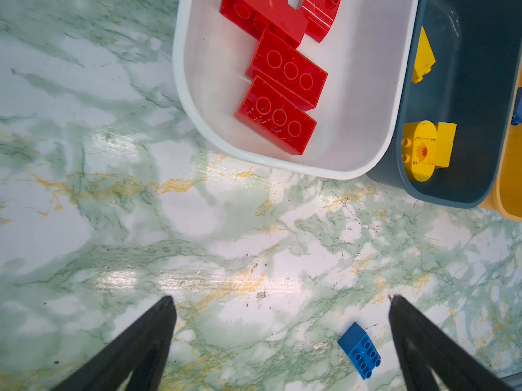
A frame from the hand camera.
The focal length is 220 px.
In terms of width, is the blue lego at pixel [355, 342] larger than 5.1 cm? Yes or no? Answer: No.
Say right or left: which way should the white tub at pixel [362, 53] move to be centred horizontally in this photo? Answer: Left.
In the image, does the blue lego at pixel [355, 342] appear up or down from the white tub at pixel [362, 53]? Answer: Down.
